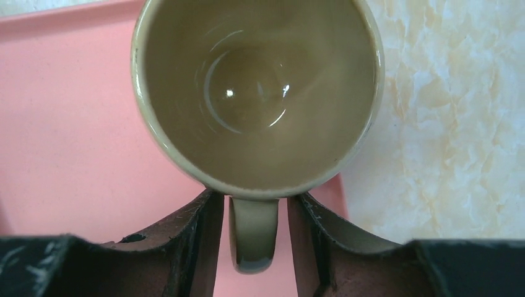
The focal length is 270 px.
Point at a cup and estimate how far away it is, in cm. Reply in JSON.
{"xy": [257, 72], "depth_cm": 15.6}
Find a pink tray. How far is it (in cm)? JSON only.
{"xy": [91, 182], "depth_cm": 16.8}
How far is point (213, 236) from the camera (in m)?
0.105
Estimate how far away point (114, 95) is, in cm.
16.2
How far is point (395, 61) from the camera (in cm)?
18.7
